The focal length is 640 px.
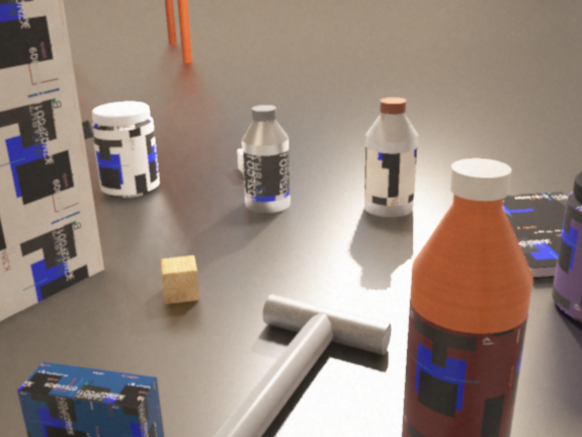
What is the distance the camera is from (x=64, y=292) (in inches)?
25.13

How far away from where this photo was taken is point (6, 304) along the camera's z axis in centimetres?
59.1

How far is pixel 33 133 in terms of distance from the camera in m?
0.574

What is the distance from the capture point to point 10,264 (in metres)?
0.585

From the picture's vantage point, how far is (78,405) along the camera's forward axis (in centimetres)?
39.2

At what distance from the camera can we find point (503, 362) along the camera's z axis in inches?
14.26

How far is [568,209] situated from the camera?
22.30 inches

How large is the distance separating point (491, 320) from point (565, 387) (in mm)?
196

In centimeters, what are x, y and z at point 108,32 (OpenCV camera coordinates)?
(-73.9, -75.1, 253.3)

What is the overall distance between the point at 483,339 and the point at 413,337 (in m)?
0.043

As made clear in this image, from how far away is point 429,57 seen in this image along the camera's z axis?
5.864 feet

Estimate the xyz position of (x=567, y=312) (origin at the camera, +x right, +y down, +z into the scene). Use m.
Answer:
(0.244, 0.083, 0.583)

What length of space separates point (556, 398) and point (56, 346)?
0.409 meters

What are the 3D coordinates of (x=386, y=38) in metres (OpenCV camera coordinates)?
(0.315, -0.600, 2.140)

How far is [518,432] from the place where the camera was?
455 millimetres
